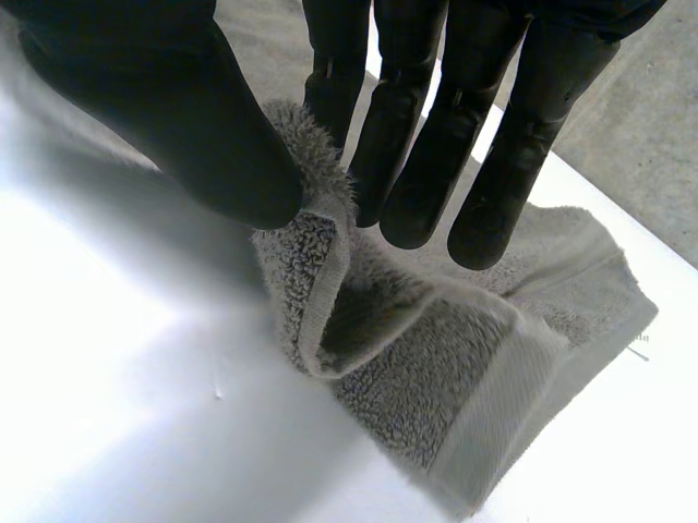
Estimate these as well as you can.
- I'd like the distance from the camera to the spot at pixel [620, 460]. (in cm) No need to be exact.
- It's roughly 31 centimetres from the lens.
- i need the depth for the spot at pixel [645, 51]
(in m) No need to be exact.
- Roughly 0.54 metres.
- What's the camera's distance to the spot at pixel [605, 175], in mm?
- I'd say 599 millimetres.
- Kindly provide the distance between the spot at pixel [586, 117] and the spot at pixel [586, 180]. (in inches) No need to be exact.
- Just about 4 inches.
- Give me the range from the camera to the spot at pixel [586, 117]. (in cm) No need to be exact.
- Roughly 60 centimetres from the viewpoint.
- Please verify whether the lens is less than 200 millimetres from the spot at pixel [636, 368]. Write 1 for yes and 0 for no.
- 0
